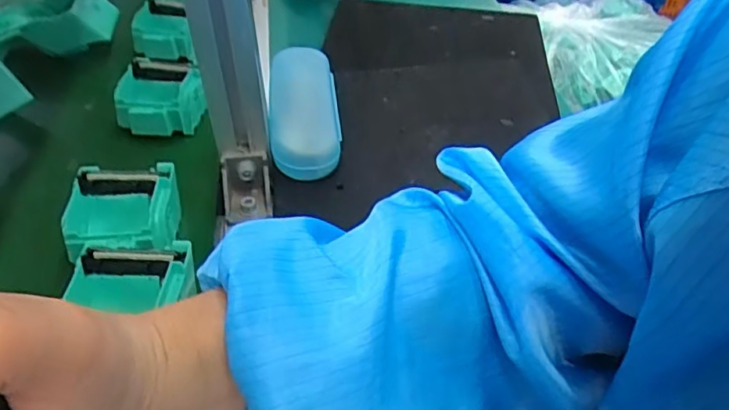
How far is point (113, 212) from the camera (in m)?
0.41
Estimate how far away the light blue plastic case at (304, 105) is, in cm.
48.6
